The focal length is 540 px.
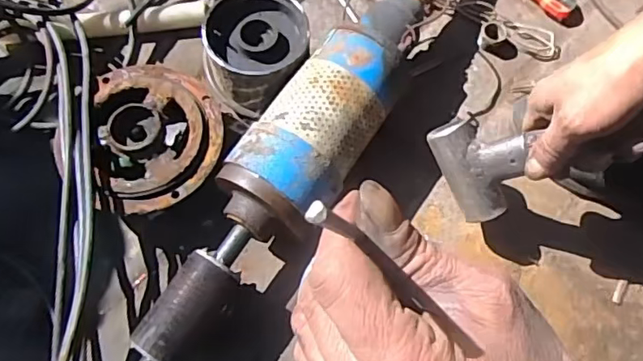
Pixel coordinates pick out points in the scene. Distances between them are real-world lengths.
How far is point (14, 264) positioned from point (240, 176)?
0.780 feet

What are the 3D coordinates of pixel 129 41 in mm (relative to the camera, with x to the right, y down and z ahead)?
(-213, -155, 602)

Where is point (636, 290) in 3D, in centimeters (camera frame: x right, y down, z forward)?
(30.5, 10.7, 52.3)

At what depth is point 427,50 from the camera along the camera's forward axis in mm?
616

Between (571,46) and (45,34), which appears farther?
(571,46)

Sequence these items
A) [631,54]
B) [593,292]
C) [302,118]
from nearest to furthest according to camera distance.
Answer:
1. [631,54]
2. [302,118]
3. [593,292]

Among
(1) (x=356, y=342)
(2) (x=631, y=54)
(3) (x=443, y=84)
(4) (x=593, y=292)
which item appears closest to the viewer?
(1) (x=356, y=342)

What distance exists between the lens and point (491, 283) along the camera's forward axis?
19.4 centimetres

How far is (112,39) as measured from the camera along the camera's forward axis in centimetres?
60.4

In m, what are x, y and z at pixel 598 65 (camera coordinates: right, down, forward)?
(0.190, -0.079, 0.371)

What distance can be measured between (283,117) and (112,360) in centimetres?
26.4

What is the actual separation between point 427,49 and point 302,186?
10.55 inches

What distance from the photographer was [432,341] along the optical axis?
0.586ft

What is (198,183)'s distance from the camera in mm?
493

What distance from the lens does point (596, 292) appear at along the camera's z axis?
51.8cm

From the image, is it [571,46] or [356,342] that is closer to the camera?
[356,342]

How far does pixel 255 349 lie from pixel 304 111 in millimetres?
220

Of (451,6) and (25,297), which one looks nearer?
(25,297)

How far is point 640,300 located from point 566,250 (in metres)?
0.081

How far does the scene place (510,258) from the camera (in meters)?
0.532

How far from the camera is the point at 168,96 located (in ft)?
1.692

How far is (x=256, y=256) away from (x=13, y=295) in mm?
217

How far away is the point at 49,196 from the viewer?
54.8 cm
